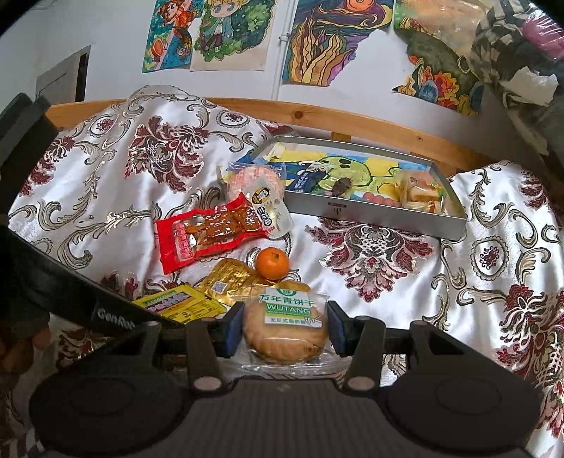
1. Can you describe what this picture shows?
A black gripper holds a round wrapped item with a green label, in front of snack packets, an orange fruit and a grey tray on a patterned cloth.
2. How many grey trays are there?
Just one.
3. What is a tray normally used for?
It is used for holding or carrying several items together.
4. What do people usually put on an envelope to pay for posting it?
A postage stamp.
5. Looking at this photo, what's the depth of the wooden rail at pixel (x=353, y=129), in m? Number only.
0.537
6. Please compute the straight-line distance between the grey tin tray at pixel (x=374, y=217) and the wooden rail at pixel (x=353, y=129). [m] Number only.
0.312
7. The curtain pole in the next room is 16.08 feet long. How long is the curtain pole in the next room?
The curtain pole in the next room is 16.08 feet long.
